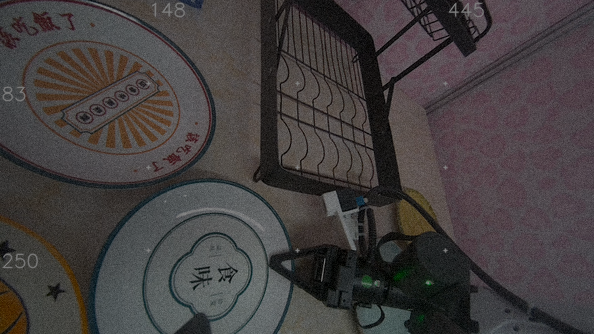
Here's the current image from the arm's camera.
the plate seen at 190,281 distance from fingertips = 211 mm
